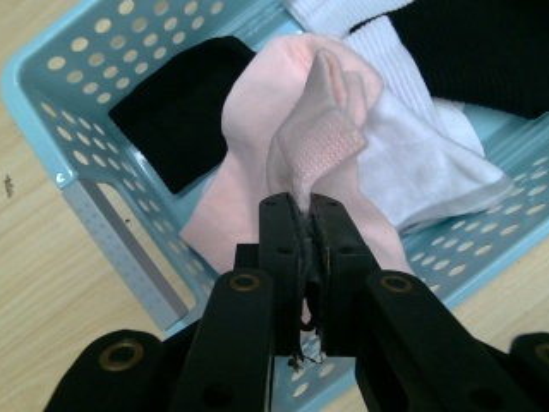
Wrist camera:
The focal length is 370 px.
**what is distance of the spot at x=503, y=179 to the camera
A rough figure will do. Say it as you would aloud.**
twenty centimetres

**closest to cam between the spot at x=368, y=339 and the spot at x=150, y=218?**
the spot at x=368, y=339

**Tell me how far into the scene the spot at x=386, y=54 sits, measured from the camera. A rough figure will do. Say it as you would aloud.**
twenty-two centimetres

